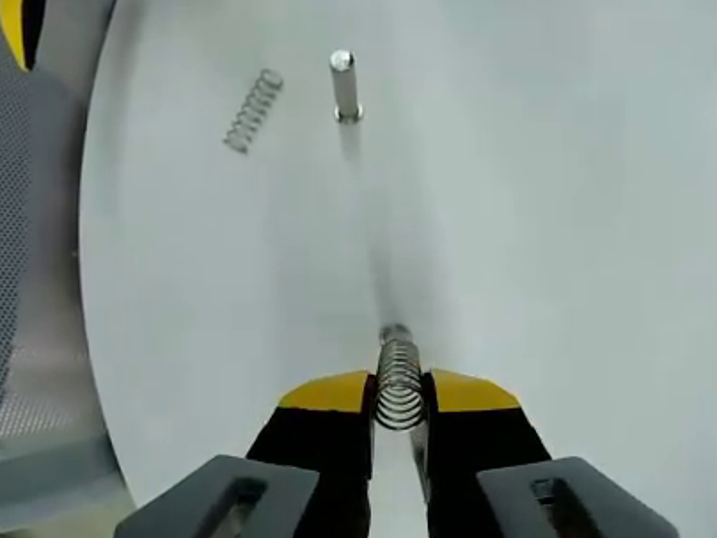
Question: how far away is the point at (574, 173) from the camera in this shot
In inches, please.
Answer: about 8.0 inches

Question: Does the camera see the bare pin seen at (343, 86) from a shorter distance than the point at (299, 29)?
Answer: yep

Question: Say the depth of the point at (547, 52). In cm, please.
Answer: about 20.9 centimeters

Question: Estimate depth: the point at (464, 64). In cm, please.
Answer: about 21.0 centimeters

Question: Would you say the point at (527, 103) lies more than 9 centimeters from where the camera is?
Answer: yep

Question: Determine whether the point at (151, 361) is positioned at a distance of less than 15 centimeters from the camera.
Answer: nope

